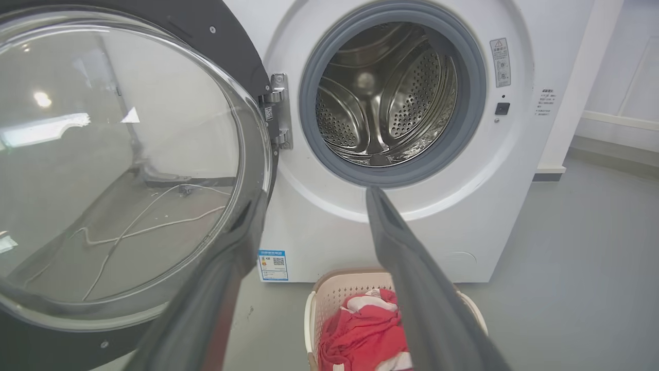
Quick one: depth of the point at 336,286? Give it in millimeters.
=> 557 mm
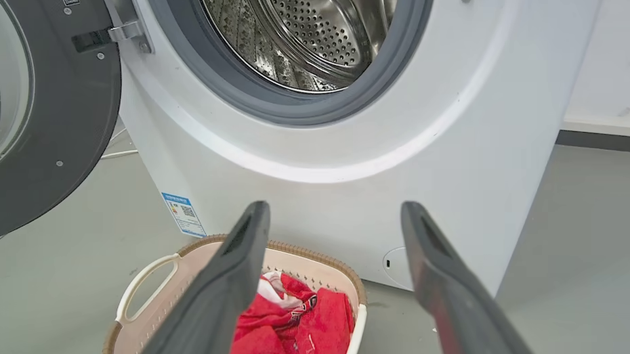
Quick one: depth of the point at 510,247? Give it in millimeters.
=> 408 mm
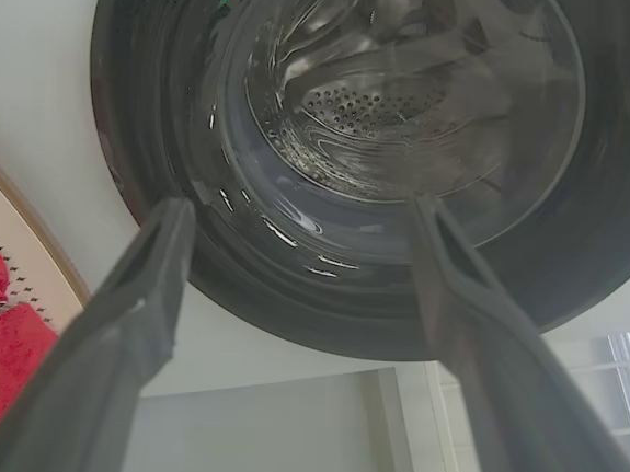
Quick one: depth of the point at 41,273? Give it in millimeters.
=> 532 mm
